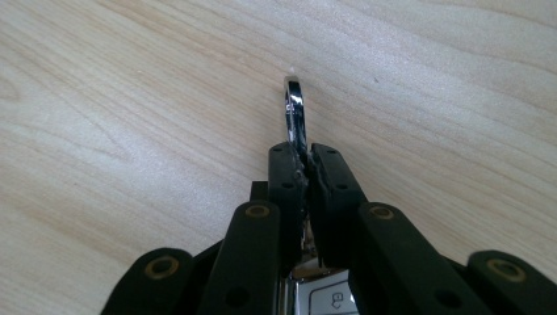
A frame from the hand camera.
- which of point (x=393, y=204) and the key fob at (x=329, y=298) does the camera see from farther away
Reply in plain English.
- Point (x=393, y=204) is further away.
- What's the depth to point (x=24, y=219)? Reply in plain English.
- 4.6 in or so.
- So is point (x=24, y=273) further from the camera than 3 in, would you say? (yes/no)
- yes
- Does point (x=25, y=15) lie beyond 2 in of the camera? (yes/no)
- yes
- What's the depth of point (x=192, y=38) in this frame? Reply in plain English.
- It's 4.3 in away.
